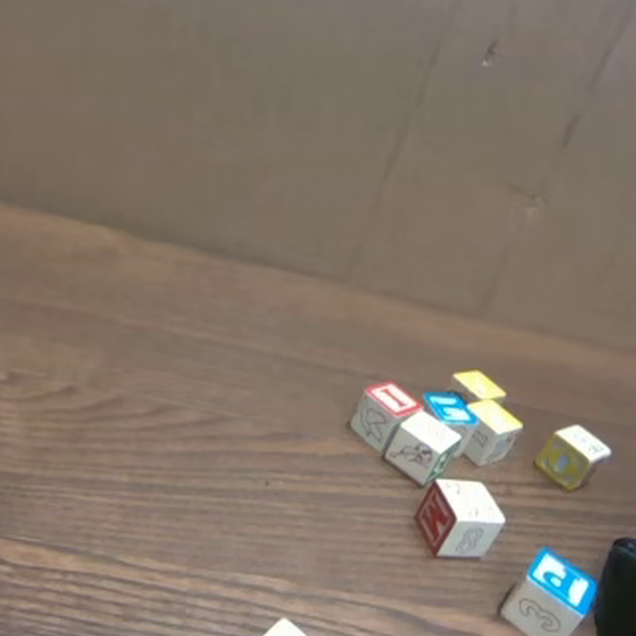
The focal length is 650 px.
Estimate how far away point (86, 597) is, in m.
0.270
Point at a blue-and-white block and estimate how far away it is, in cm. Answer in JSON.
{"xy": [547, 605], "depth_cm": 30.4}
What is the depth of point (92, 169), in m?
0.582
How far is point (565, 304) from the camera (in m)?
0.654
